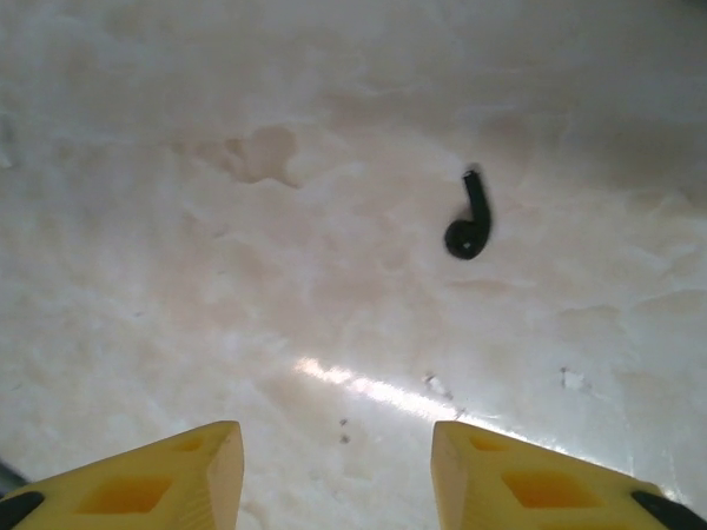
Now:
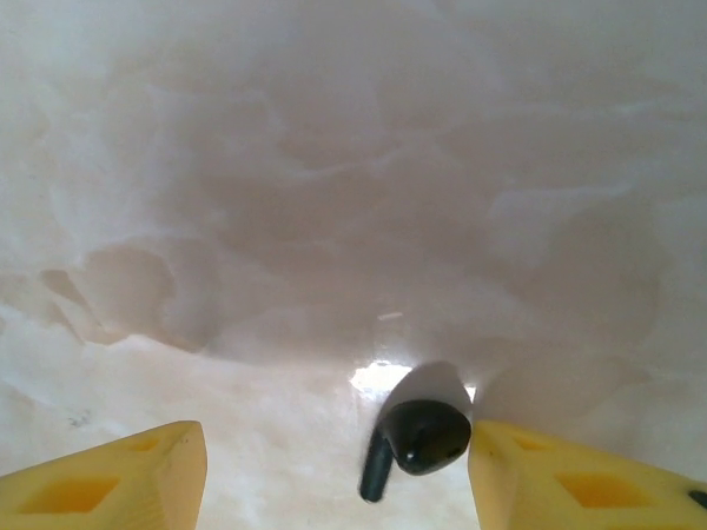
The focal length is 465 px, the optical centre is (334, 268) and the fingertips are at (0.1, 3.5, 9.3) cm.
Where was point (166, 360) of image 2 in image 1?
[281, 193]
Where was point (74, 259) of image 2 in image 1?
[247, 133]
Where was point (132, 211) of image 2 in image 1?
[285, 108]
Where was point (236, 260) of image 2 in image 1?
[331, 137]
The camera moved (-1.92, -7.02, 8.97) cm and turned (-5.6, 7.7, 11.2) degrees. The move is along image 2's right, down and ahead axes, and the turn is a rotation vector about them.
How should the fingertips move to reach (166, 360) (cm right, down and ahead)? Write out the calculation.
Same point in image 1: (281, 193)
Lens distortion: small
Corrected for the turn = (281, 193) rotated by (5.6, -7.7, -11.2) degrees = (196, 162)
Disparity in y = 162 − 360 = -198 px
Pixels from centre = 162 − 268 = -106 px
Depth = (focal length × move down − pixels from centre × move ahead) ÷ disparity = (465 × (-7.02) − (-106) × 8.97) ÷ (-198) = (-3264.3 − (-950.82)) ÷ (-198) = -2313.48 ÷ (-198) = 11.7 cm
Right of the camera = (x − centre x) × depth ÷ focal length = (166 − 334) × 11.7 ÷ 465 = -4.2 cm
Down from the camera = (y − centre y) × depth ÷ focal length = (360 − 268) × 11.7 ÷ 465 = 2.3 cm
Offset = (right, down, depth) − fingertips = (-4.2, 2.3, 11.7) − (0.1, 3.5, 9.3) = (-4.3, -1.2, 2.4) cm
Between the fingers? no
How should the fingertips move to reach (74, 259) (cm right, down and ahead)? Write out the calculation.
Same point in image 1: (247, 133)
Lens distortion: small
Corrected for the turn = (247, 133) rotated by (5.6, -7.7, -11.2) degrees = (145, 103)
Disparity in y = 103 − 259 = -156 px
Pixels from centre = 103 − 268 = -165 px
Depth = (focal length × move down − pixels from centre × move ahead) ÷ disparity = (465 × (-7.02) − (-165) × 8.97) ÷ (-156) = (-3264.3 − (-1480.05)) ÷ (-156) = -1784.25 ÷ (-156) = 11.4 cm
Right of the camera = (x − centre x) × depth ÷ focal length = (74 − 334) × 11.4 ÷ 465 = -6.4 cm
Down from the camera = (y − centre y) × depth ÷ focal length = (259 − 268) × 11.4 ÷ 465 = -0.2 cm
Offset = (right, down, depth) − fingertips = (-6.4, -0.2, 11.4) − (0.1, 3.5, 9.3) = (-6.5, -3.7, 2.1) cm
Between the fingers? no
